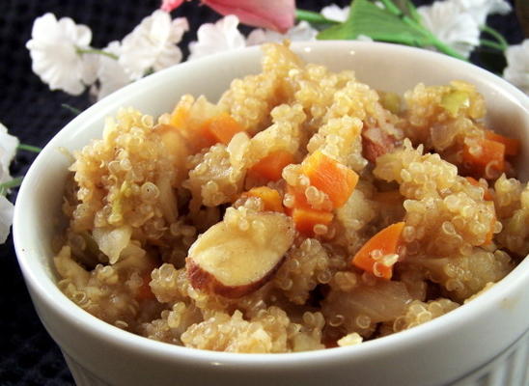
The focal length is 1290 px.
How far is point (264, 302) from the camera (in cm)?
22.6
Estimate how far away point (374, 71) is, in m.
0.287
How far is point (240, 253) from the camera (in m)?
0.225
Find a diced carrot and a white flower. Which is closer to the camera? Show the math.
Diced carrot: at (381, 249), depth ≈ 22.7 cm
White flower: at (59, 52), depth ≈ 33.0 cm
Comparison: 22.7 < 33.0
Closer to the camera: diced carrot
